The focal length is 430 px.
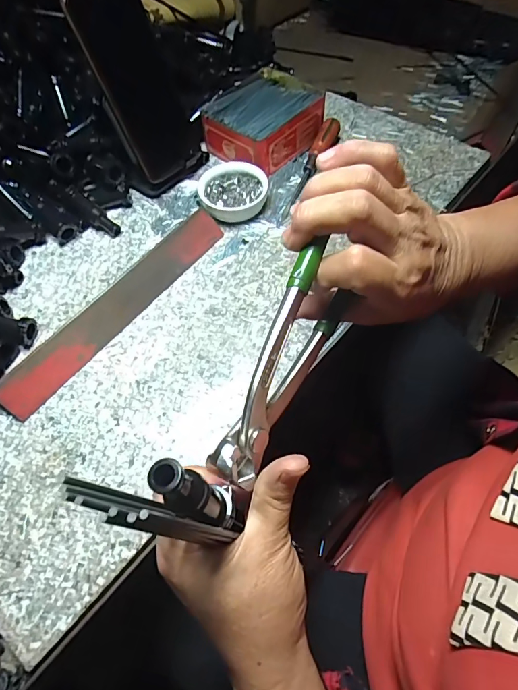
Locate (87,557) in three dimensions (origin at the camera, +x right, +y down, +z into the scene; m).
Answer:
(-0.121, 0.150, 0.297)

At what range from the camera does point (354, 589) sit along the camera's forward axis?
0.472 m

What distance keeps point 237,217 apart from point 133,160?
0.132 m

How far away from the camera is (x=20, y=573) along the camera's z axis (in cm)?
29.4

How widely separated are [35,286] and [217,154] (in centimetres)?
26.6

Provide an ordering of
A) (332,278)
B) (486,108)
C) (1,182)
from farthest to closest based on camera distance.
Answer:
(486,108)
(1,182)
(332,278)

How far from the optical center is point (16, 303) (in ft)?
1.406

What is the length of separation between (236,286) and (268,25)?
603 mm

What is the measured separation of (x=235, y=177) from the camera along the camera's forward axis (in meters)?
0.481

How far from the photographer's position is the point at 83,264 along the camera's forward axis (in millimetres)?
450

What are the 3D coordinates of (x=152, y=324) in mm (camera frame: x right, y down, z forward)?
(-100, -19, 403)

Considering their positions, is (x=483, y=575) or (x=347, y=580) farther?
(x=347, y=580)

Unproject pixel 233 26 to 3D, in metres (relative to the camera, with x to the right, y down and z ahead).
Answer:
(-0.042, -0.514, 0.712)

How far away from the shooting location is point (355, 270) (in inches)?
8.37

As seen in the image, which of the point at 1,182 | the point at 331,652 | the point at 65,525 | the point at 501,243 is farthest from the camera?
the point at 1,182

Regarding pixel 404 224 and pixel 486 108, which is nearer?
pixel 404 224

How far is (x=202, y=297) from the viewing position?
0.417 m

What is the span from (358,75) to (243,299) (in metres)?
0.469

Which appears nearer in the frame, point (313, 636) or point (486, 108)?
point (313, 636)

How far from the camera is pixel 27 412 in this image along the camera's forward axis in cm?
35.7

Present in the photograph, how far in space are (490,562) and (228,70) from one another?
641 mm

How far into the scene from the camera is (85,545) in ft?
0.988

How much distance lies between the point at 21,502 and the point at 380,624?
30.0 centimetres
